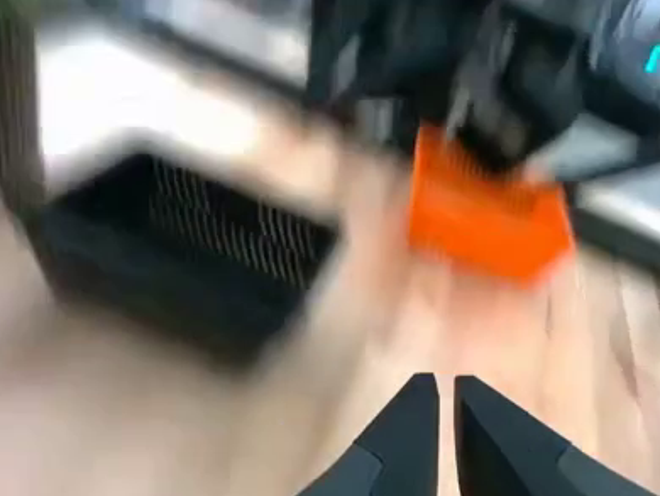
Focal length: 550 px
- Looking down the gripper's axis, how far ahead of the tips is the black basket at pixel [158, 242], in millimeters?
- 278 mm forward.
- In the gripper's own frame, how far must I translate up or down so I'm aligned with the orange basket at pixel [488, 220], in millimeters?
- Move the gripper 38 mm down.
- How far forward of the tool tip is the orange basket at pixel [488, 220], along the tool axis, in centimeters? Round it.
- 36 cm along the approach axis.
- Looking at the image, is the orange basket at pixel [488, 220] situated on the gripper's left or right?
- I'd say right.
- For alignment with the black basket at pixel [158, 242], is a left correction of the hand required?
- yes
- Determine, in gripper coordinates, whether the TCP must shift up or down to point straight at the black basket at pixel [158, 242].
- You'd move down.
